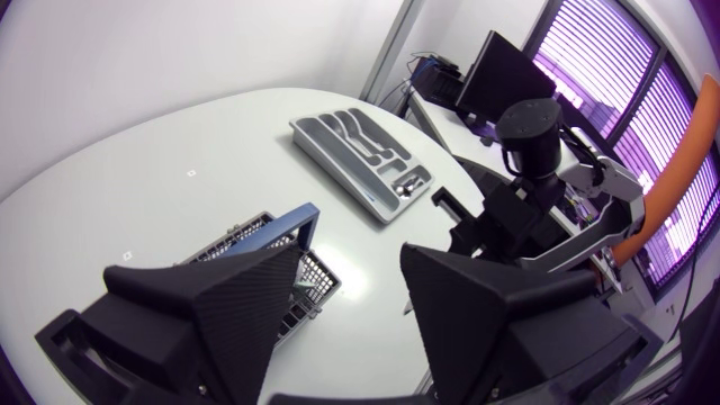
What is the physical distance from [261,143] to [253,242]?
0.474 meters

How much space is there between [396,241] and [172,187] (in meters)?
0.501

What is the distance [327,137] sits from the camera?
68.6 centimetres

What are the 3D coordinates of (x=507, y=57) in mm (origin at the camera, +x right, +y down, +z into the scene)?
(795, -631, 986)

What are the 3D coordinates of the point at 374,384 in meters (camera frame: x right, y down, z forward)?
(0.040, 0.322, 0.316)

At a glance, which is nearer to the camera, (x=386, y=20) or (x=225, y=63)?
(x=225, y=63)

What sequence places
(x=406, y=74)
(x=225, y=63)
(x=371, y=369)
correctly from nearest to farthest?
(x=371, y=369), (x=225, y=63), (x=406, y=74)

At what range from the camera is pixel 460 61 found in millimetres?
1860

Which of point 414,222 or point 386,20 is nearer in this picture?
point 414,222

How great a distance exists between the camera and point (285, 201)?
0.525 metres

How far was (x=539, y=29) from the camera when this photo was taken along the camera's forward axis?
4.428 ft

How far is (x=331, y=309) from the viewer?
394 mm

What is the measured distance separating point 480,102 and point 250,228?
1.270 meters

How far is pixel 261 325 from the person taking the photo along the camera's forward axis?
0.227ft

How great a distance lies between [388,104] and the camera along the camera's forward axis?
5.409 feet

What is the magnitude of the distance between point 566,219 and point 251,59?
1.717m

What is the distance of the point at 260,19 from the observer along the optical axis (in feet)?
2.078

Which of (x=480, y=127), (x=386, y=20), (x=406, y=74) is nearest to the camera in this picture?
(x=386, y=20)

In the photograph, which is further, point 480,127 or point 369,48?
point 480,127

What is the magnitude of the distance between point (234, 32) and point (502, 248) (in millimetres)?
803

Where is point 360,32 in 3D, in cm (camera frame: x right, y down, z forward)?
(5.2, -70.7, 104.0)

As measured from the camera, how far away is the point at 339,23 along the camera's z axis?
901mm

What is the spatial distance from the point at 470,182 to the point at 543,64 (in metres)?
1.683
